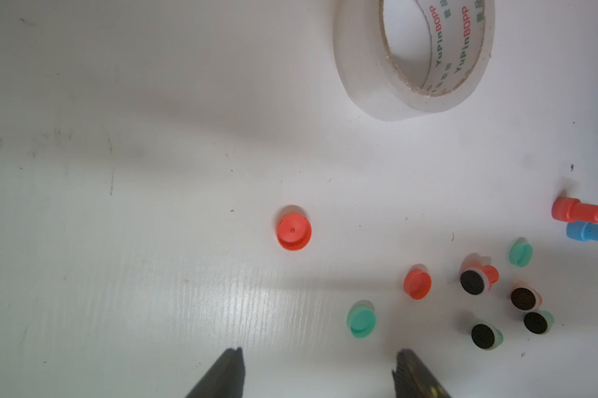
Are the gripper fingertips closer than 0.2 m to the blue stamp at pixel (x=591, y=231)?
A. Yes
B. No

B. No

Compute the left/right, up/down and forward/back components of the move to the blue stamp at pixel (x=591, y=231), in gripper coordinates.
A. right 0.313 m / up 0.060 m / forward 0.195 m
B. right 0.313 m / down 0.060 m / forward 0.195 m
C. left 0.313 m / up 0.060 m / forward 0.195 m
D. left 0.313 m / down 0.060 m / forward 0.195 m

B. right 0.313 m / down 0.060 m / forward 0.195 m

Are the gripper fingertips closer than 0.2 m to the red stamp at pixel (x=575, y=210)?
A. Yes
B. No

B. No

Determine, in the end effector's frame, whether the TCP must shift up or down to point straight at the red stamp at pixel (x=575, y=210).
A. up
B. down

B. down

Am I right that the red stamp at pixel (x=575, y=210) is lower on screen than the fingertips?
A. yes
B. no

B. no

